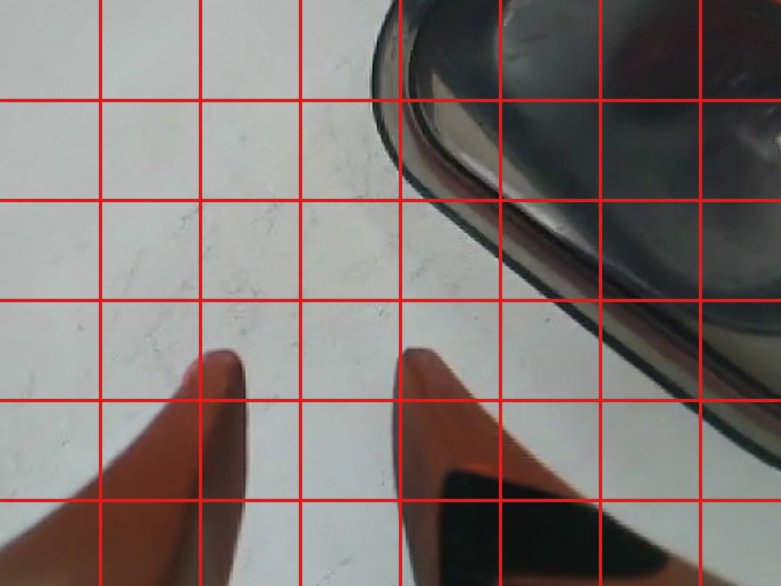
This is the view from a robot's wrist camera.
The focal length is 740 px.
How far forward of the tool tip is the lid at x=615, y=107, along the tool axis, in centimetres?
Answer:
About 12.3 cm
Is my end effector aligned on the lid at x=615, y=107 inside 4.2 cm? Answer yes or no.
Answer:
No
